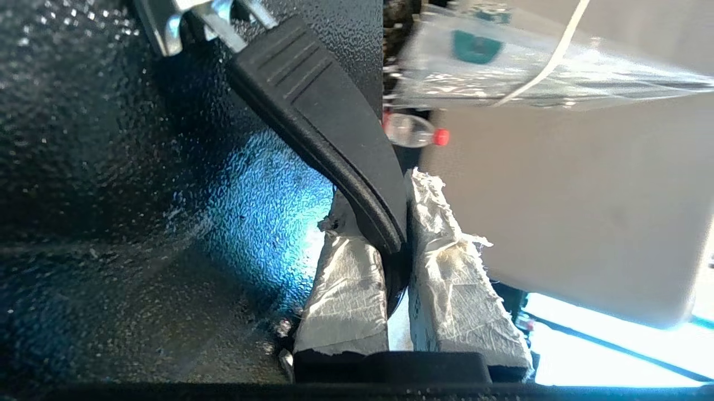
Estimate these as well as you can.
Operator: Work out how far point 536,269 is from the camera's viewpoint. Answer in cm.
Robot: 69.9 centimeters
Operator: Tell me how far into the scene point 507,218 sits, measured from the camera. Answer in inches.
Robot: 28.7 inches
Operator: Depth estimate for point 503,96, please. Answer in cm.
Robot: 63.9 centimeters
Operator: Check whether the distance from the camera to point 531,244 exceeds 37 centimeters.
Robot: Yes
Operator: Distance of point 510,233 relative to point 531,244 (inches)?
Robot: 1.8 inches
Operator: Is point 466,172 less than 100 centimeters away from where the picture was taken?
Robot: Yes
